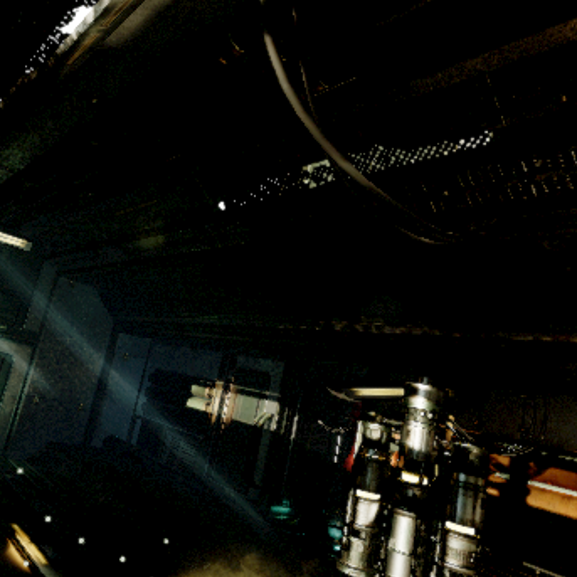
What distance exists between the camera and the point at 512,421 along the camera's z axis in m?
6.49

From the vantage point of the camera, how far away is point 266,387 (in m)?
9.81

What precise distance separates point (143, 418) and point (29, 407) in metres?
2.56

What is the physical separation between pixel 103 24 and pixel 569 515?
6.32 meters

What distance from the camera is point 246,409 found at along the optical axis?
10.1m

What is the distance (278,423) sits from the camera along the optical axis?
9352mm

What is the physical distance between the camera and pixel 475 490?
16.6ft

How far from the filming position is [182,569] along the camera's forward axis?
672 centimetres

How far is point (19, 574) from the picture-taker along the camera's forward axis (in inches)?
226

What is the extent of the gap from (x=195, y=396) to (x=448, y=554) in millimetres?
7545

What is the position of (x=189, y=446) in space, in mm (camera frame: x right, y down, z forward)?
(-2142, 3299, 11261)

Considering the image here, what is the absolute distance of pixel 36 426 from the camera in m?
11.6

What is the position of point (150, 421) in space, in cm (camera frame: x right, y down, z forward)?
(-327, 308, 1240)

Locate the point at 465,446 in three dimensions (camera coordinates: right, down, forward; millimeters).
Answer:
(1598, 1455, 5180)

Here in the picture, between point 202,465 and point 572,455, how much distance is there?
21.8ft

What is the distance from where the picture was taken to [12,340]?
445 inches
